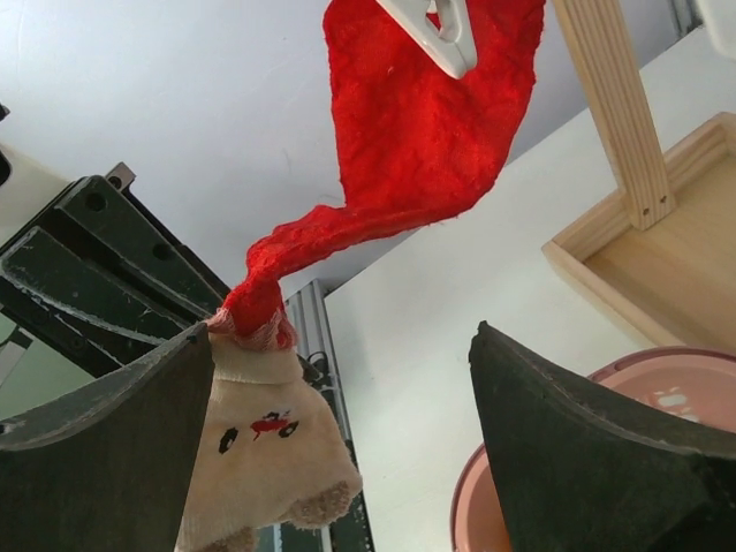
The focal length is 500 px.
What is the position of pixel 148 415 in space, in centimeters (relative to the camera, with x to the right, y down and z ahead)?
(-4.3, 2.7, 9.5)

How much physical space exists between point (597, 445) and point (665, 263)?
0.522 m

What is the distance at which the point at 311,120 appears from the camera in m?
0.764

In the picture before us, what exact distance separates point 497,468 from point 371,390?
1.811 ft

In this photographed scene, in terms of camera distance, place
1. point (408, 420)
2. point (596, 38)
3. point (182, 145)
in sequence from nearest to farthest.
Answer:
point (596, 38)
point (408, 420)
point (182, 145)

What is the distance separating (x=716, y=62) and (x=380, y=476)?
680 millimetres

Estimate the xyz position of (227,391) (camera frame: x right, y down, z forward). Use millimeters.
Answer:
(-50, 41, 174)

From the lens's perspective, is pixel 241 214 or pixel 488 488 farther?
pixel 241 214

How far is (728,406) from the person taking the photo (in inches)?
11.23

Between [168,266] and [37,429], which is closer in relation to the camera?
[37,429]

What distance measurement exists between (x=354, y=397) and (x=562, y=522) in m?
0.603

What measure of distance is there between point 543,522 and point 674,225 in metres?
0.546

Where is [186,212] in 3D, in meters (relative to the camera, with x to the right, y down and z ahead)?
(-0.302, -0.105, 0.811)

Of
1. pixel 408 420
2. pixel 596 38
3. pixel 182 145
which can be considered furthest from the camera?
pixel 182 145

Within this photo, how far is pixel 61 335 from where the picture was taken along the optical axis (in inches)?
7.65

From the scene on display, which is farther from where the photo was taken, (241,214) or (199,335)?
(241,214)

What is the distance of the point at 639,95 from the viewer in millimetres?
468

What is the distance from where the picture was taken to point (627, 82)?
1.505ft

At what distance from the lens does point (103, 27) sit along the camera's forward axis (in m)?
0.642

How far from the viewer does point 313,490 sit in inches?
7.16

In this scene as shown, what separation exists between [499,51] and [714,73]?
679mm

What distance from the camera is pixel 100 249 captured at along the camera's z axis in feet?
0.629

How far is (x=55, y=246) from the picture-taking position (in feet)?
0.598
